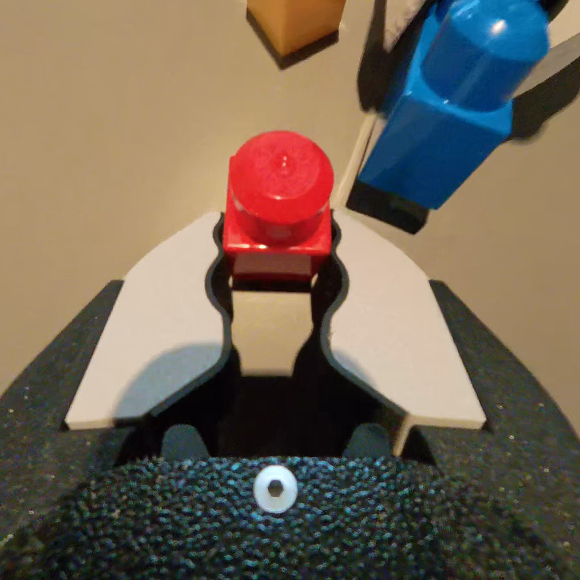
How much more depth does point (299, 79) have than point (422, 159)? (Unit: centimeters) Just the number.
3.7
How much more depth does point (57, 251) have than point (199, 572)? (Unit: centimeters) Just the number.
8.9
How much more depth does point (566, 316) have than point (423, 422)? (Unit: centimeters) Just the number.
8.4
